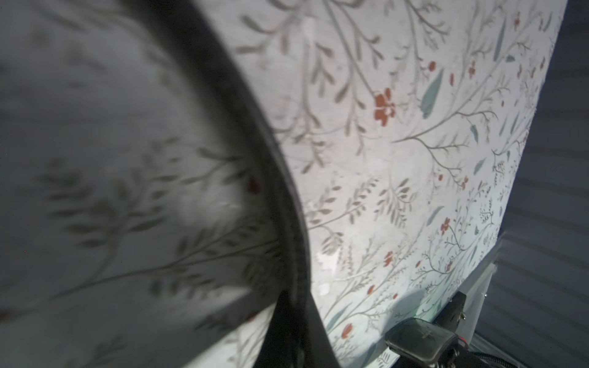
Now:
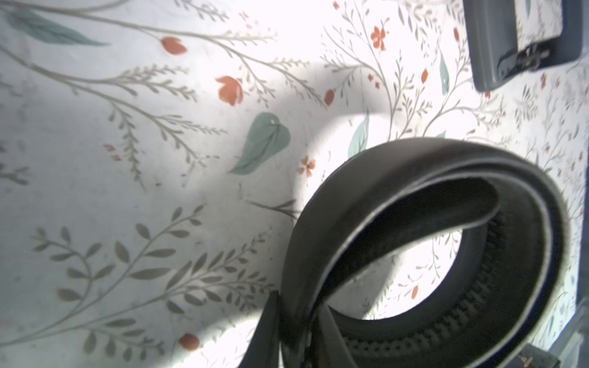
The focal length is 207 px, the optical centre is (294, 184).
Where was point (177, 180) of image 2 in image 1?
moved
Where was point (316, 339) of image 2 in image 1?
on the gripper
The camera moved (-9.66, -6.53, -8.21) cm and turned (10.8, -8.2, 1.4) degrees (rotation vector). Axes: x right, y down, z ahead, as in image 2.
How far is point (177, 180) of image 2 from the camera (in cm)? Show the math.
Match in image 1: it moved, so can't triangulate
Estimated depth ≈ 8.4 cm
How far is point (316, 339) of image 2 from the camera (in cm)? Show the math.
Match in image 1: it moves with the camera, so can't triangulate
Estimated depth ≈ 7.3 cm
